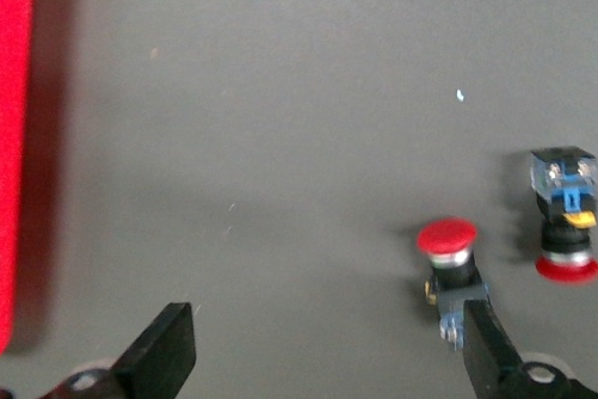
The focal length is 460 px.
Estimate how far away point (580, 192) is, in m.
0.272
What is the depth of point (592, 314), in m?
0.318
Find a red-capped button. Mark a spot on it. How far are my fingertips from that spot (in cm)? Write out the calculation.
Where the fingertips would meet: at (330, 331), depth ≈ 16.4 cm
Red-capped button: at (447, 235), depth ≈ 29.9 cm
Ahead = object depth − fingertip depth = 29.9 − 16.4 = 13.5 cm
Right of the fingertips ≈ 6.7 cm
Down from the fingertips ≈ -1.1 cm
Total distance = √(ahead² + right² + down²) = √(13.5² + 6.7² + (-1.1)²) = 15.1 cm
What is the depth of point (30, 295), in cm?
35.4
